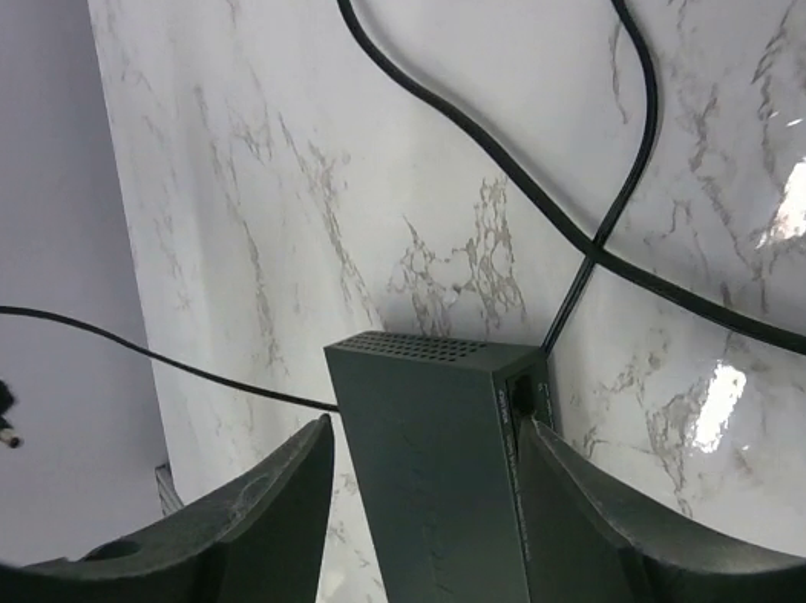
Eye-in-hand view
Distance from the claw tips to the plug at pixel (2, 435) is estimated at 20.9 centimetres.
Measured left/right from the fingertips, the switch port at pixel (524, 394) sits 3.2 centimetres right.
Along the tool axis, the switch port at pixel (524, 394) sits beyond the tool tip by 3.4 centimetres.
